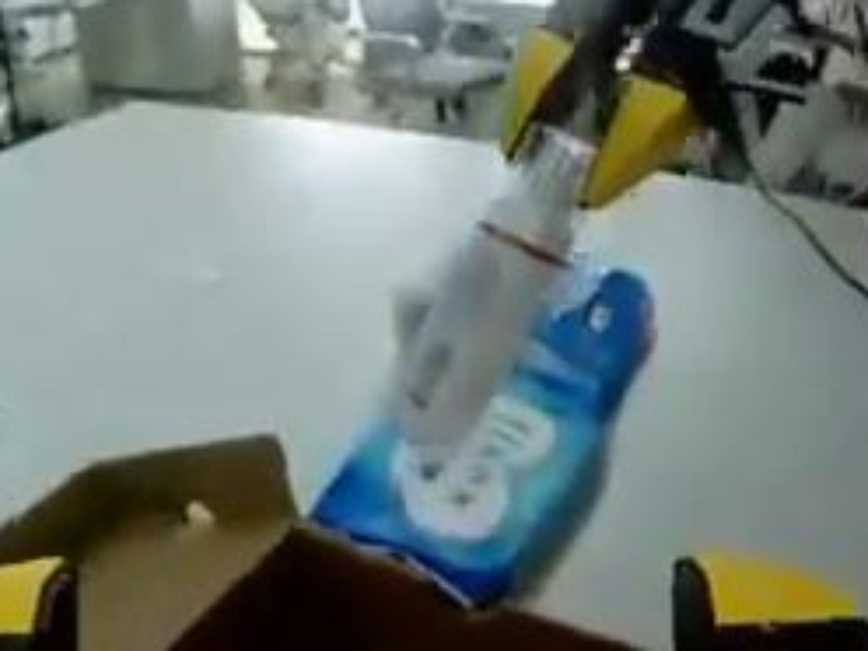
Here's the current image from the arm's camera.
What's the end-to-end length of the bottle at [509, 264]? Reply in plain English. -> 12.5 centimeters or so.
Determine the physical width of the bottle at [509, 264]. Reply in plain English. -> That'd be about 3.4 centimeters.
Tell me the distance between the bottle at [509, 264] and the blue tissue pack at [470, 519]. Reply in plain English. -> I'd say 17.2 centimeters.
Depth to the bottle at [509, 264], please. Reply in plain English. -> The depth is 24.5 centimeters.
